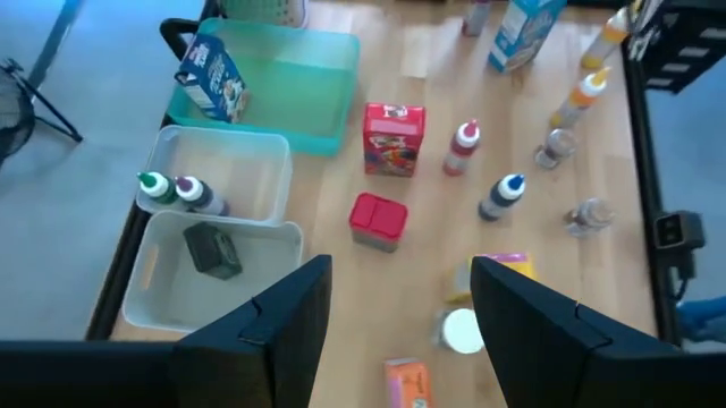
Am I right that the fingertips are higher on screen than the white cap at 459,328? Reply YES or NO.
YES
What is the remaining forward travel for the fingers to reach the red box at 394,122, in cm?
35.2 cm
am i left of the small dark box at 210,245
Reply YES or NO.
NO
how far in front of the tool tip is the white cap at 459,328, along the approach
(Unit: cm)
21.7 cm
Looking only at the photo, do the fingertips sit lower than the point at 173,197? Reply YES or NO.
YES
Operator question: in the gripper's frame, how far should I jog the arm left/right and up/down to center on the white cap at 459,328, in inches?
right by 3.4 in, down by 7.5 in
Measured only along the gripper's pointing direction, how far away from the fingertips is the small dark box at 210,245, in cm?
29.8 cm
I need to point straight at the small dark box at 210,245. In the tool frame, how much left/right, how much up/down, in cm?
left by 19.7 cm, down by 13.6 cm
